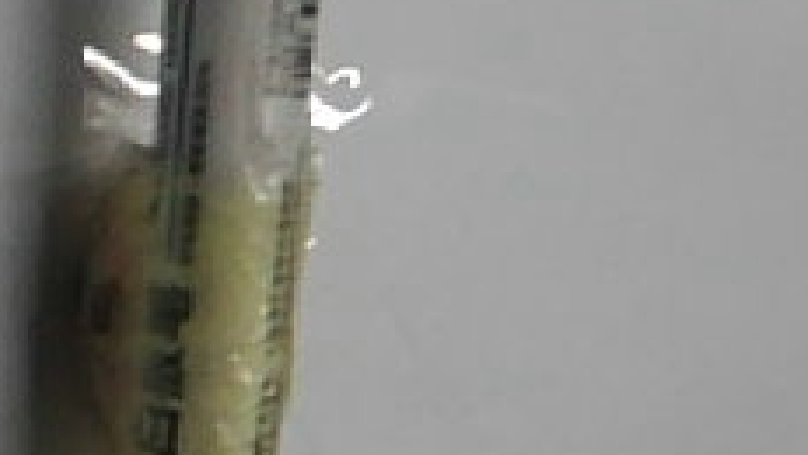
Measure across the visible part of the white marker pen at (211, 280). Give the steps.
Actual span ≈ 1.5 cm
Edges: (142, 274), (295, 288)
Span in pixels = √((295 − 142)² + (288 − 274)²) = 154 px
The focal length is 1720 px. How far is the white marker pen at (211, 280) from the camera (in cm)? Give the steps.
Distance = focal length × actual span / span in pixels = 1720 × 1.5 / 154 = 16.8 cm
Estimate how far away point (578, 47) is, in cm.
22.3
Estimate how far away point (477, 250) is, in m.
0.217
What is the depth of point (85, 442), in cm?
18.8
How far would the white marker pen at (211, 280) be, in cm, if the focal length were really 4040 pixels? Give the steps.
Distance = focal length × actual span / span in pixels = 4040 × 1.5 / 154 = 39.4 cm
